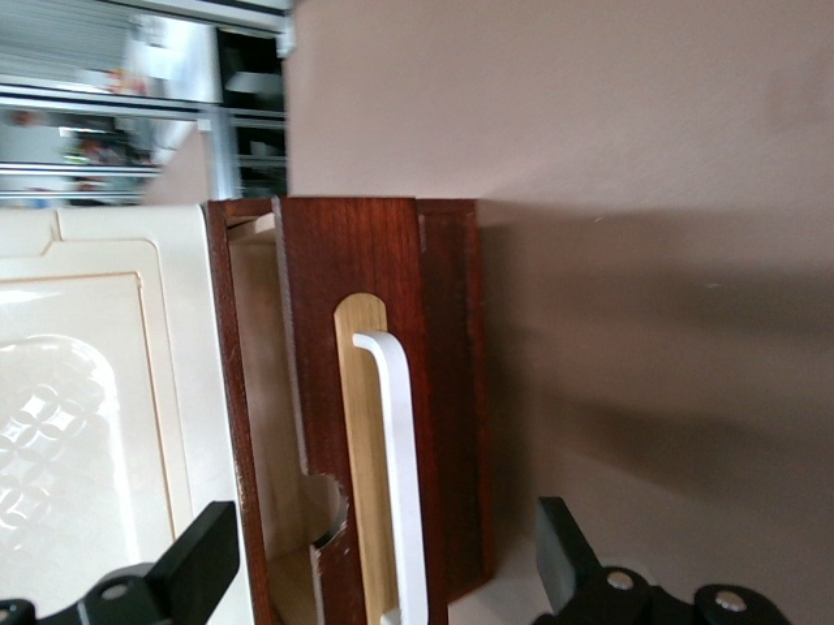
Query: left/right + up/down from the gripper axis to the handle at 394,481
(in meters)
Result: left 0.001m, down 0.040m
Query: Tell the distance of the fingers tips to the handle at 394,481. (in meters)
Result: around 0.088m
